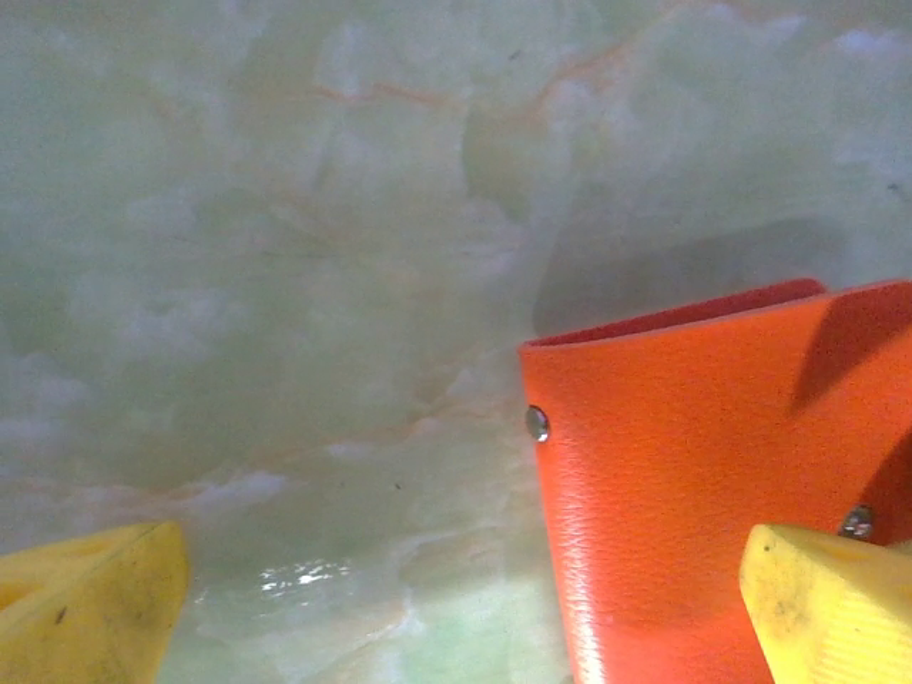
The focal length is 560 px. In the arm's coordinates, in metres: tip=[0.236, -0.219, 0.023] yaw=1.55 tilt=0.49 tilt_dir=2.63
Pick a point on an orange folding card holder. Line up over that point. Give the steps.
Orange folding card holder: pixel (714, 419)
Spot straight below the gripper: (448, 493)
Offset right in the image ≈ 0.044 m
Offset up in the image ≈ 0.016 m
Image right, in the arm's axes = (cos(yaw), sin(yaw)) = (cos(1.55), sin(1.55)) = (0.021, 1.000)
Image up, in the arm's axes = (-sin(yaw), cos(yaw)) = (-1.000, 0.021)
Move = offset right × image right + offset up × image up = 0.044 × (0.021, 1.000) + 0.016 × (-1.000, 0.021) = (-0.015, 0.044) m
New position = tip + move = (0.236, -0.219) + (-0.015, 0.044) = (0.221, -0.175) m
Distance to move = √((-0.015)² + 0.044²) = 0.046 m
Already lined up (within 0.02 m)? 0.046 ≥ 0.02, so no
